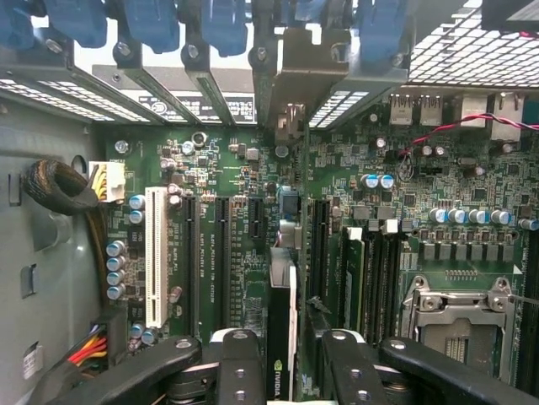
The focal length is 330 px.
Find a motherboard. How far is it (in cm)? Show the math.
Location: (402, 234)
Edges: (107, 268), (530, 237)
Size in the image = sqrt((530 - 107)**2 + (268 - 237)**2) = 424 px
Real size ~ 27.3 cm
Depth = focal length * real size / size in the image = 330 * 27.3 / 424 = 21.2 cm
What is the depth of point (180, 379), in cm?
8.9
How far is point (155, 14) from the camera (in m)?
0.083
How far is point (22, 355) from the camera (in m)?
0.150
